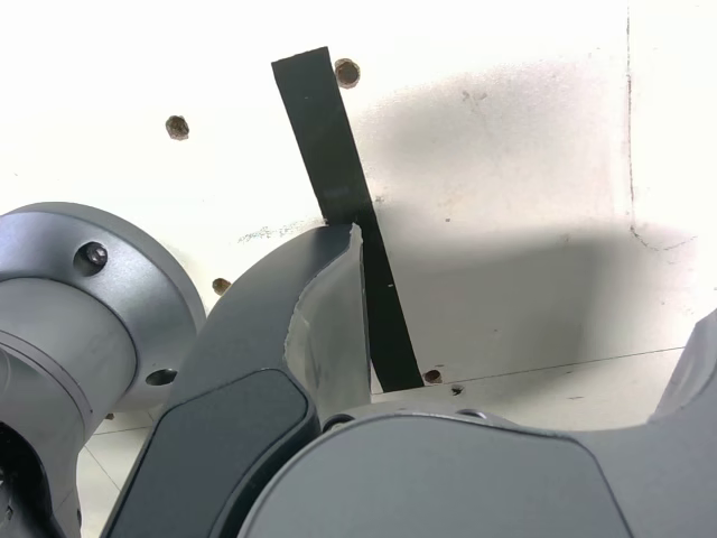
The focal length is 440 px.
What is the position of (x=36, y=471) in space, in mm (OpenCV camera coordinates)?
(-98, 62, 133)

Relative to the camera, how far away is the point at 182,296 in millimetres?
182

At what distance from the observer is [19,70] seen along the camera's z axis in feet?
0.497

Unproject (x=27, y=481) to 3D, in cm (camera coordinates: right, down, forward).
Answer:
(-10.0, 6.5, 13.3)

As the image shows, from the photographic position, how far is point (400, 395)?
21.0 cm

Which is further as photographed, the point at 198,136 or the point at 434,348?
the point at 434,348

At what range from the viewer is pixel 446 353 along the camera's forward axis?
197mm

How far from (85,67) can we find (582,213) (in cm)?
18.4

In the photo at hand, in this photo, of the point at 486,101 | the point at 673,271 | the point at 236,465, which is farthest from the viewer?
the point at 673,271

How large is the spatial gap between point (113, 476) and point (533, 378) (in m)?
0.244

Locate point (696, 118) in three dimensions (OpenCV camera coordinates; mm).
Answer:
(113, -50, 144)

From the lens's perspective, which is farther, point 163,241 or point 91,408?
point 163,241

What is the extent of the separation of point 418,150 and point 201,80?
0.259 feet

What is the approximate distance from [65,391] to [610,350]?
21.4cm

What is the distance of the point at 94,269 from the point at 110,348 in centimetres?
3.1

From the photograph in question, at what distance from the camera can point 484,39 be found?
0.137 m

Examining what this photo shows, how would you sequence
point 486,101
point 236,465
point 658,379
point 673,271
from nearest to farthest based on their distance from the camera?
point 236,465
point 486,101
point 673,271
point 658,379

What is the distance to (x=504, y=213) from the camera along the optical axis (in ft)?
0.537

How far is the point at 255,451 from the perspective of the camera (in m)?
0.063

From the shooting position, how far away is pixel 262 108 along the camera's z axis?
0.498ft

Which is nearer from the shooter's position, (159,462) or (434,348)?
(159,462)

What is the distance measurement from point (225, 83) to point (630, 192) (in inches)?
5.84

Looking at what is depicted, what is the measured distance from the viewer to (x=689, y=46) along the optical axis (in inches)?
5.29
